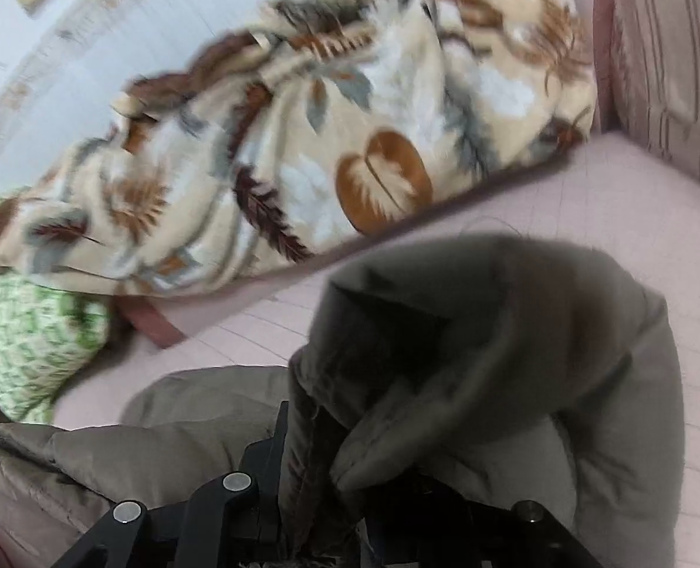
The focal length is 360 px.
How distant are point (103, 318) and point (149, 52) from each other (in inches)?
19.46

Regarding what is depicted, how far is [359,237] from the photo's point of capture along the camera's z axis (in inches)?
17.50

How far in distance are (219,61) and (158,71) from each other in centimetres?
22.8

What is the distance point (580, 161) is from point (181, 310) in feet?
2.07

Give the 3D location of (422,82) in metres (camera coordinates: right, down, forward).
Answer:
(0.087, -0.236, 0.368)

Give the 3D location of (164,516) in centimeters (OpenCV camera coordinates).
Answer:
(-4.2, 5.2, 6.1)

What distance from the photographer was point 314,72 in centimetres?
41.0

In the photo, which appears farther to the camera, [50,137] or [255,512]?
[50,137]

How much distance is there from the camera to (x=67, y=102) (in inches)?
19.49

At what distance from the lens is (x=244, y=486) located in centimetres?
6.9

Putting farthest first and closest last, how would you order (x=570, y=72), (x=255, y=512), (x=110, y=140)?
(x=110, y=140)
(x=570, y=72)
(x=255, y=512)

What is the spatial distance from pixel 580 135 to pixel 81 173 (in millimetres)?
745

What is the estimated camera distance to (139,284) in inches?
16.80

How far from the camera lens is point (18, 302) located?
39.3cm

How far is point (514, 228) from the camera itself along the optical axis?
1.264ft

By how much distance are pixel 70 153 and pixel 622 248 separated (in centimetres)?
84.3

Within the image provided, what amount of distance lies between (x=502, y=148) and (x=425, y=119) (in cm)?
9.4

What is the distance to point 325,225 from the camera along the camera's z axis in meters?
0.44

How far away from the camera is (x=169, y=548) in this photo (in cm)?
5.5

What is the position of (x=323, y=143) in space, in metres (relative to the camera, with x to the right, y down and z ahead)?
(-0.030, -0.167, 0.404)

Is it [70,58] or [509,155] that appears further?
[70,58]

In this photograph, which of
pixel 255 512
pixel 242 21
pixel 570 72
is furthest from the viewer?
pixel 242 21

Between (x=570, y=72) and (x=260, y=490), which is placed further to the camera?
(x=570, y=72)
